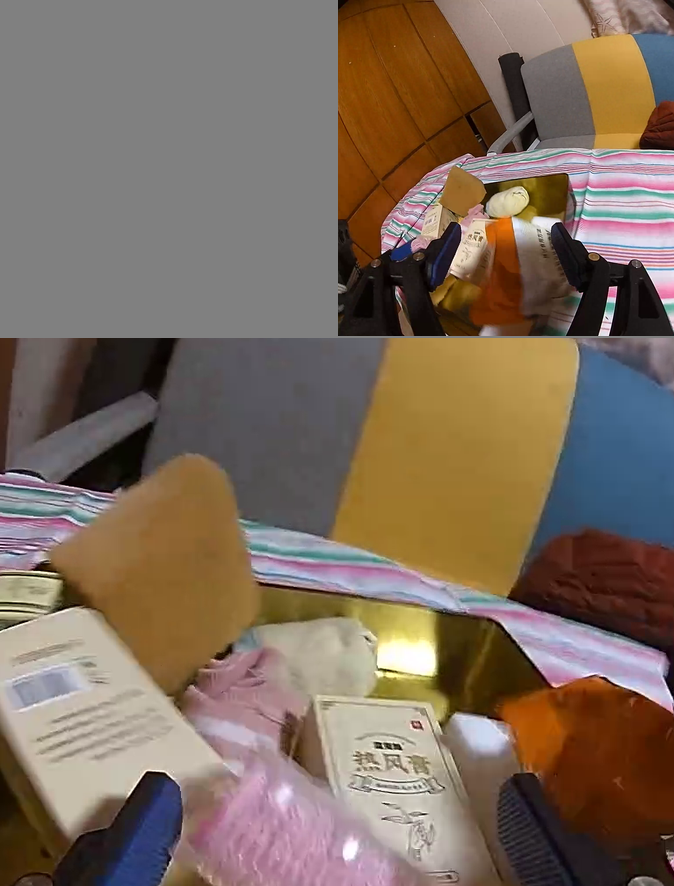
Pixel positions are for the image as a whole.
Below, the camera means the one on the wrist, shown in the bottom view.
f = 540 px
extra camera distance the tan sponge-like block at column 166, row 572 compared to the cream carton at column 394, row 792 - 3.8cm.
farther object (point column 305, row 556 | the gold-lined box at column 438, row 638) - Point column 305, row 556.
depth reading for point column 60, row 703 - 14.2cm.
closest between point column 491, row 552 and point column 171, row 829 - Point column 171, row 829.
estimated 3D distance, the gold-lined box at column 438, row 638 to the cream carton at column 394, row 792 - 16.2cm.
